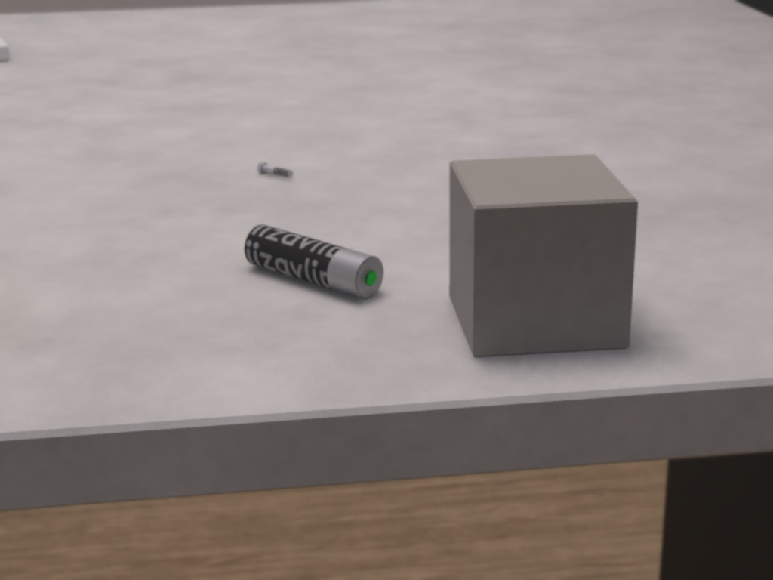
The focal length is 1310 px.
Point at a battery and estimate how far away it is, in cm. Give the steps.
Location: (315, 261)
Endpoints: (307, 281), (319, 241)
Apparent span = sqrt((319 - 307)^2 + (281 - 241)^2) = 42 px
Physical span: about 1.8 cm
Depth = focal length * physical span / apparent span = 1310 * 1.8 / 42 = 56.1 cm
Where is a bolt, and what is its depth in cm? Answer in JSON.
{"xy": [273, 170], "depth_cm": 70.0}
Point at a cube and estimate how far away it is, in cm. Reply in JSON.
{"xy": [541, 254], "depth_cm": 47.2}
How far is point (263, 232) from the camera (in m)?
0.566
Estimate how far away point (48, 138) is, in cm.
78.2
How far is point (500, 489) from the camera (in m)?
2.232
